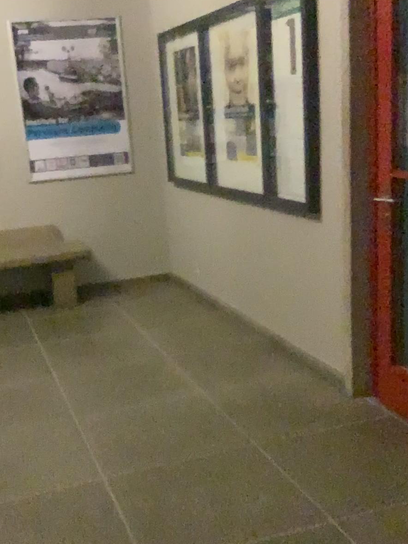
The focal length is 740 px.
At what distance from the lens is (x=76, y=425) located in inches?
140

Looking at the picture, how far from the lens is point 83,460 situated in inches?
126

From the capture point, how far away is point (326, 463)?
3.02 metres

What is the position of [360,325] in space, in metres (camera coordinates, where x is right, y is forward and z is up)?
(0.75, 3.59, -0.26)

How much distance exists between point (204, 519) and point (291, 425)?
2.80ft

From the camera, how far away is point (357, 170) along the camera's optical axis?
3414mm

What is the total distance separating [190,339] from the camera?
4.69 m

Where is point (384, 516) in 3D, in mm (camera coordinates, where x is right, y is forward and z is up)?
(639, 2621, -863)

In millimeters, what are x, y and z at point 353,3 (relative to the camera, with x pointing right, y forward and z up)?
(635, 3263, 1141)

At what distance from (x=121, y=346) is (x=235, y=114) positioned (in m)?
1.60

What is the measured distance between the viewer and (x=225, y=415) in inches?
140

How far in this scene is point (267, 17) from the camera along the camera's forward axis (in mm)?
4022

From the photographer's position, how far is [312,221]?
12.7ft

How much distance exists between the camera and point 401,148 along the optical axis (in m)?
3.29
